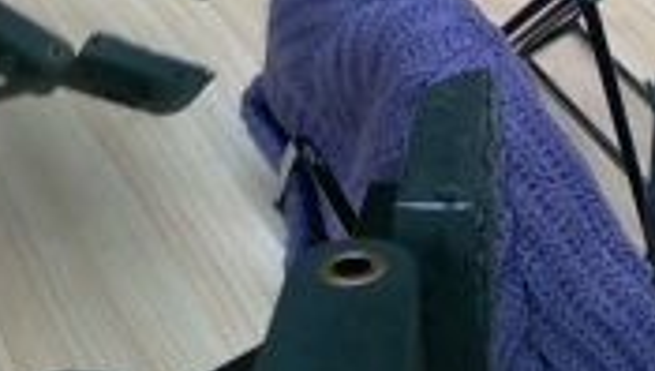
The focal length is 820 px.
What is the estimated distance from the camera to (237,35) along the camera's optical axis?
0.398 m

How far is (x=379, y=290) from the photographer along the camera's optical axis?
0.223 feet

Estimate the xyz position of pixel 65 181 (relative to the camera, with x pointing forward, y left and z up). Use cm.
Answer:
(37.6, 10.7, 0.3)

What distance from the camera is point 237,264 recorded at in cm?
34.2

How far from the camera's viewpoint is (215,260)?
345mm

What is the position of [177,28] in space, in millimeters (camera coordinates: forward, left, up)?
(407, 70, 76)

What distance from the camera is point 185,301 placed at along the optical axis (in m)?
0.338

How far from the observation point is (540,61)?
14.06 inches

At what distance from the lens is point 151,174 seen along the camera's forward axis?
1.212ft

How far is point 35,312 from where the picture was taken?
0.348 m

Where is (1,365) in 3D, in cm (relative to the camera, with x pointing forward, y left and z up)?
(34.0, 11.6, -6.4)

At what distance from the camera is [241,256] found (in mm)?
343

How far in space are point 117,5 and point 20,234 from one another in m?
0.122
